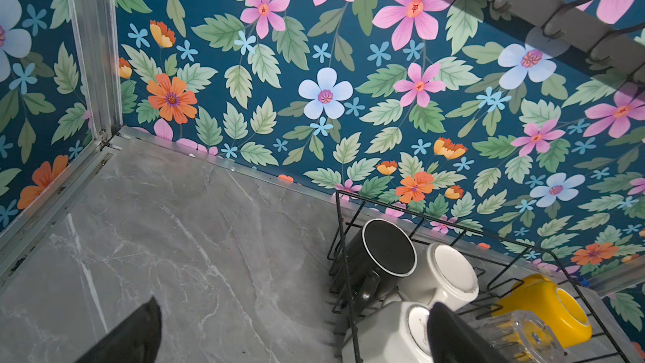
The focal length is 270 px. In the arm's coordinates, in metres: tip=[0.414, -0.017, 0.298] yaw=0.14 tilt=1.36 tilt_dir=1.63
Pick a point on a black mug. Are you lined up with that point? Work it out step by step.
Black mug: pixel (379, 250)
Going straight down, the gripper lands: below the image
Offset right in the image ~ 0.176 m
Offset up in the image ~ 0.159 m
Image right, in the arm's axes = (cos(yaw), sin(yaw)) = (cos(0.14), sin(0.14)) = (0.990, 0.140)
Image up, in the arm's axes = (-sin(yaw), cos(yaw)) = (-0.140, 0.990)
Move = offset right * image right + offset up * image up = 0.176 * (0.990, 0.140) + 0.159 * (-0.140, 0.990) = (0.152, 0.182) m
Target = tip + move = (0.414, -0.017) + (0.152, 0.182) = (0.566, 0.165) m
Length of the move = sqrt(0.152**2 + 0.182**2) = 0.237 m
Lined up (within 0.02 m)? 0.237 >= 0.02, so no
